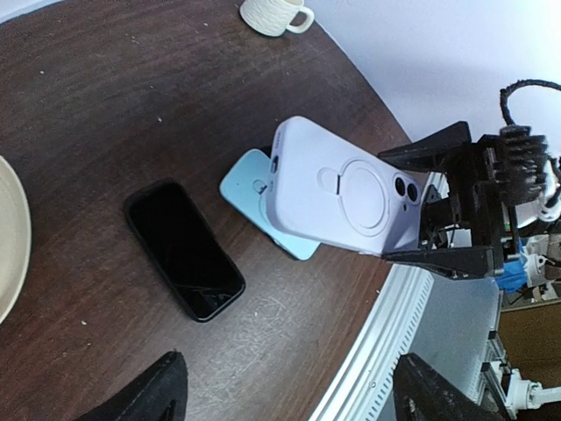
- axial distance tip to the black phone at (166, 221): 0.21 m
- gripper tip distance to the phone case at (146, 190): 0.27 m
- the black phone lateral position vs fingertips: 0.13 m to the left
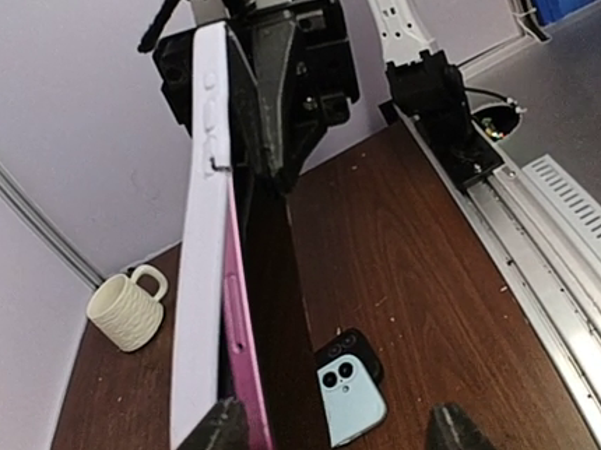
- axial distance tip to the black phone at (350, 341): 0.29 m
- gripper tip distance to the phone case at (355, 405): 0.34 m
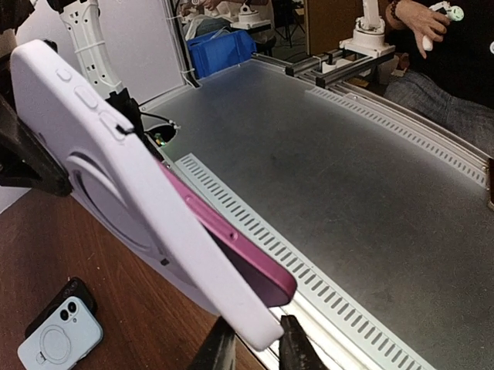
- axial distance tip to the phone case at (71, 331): 0.09 m
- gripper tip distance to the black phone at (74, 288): 0.36 m
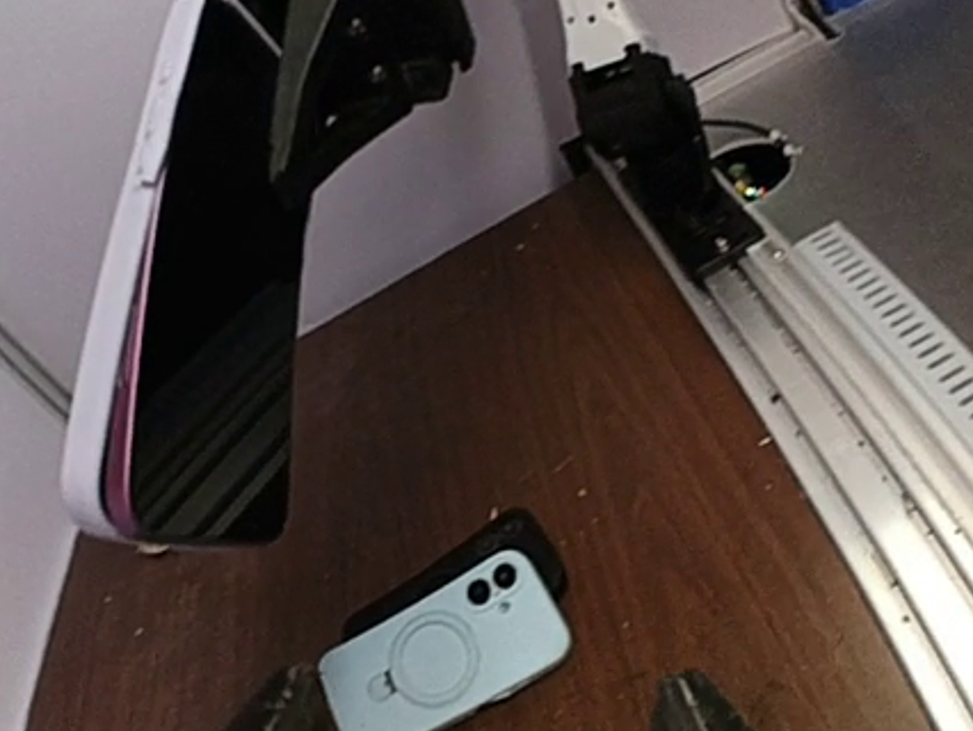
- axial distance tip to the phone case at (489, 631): 0.23 m
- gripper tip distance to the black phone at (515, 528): 0.38 m
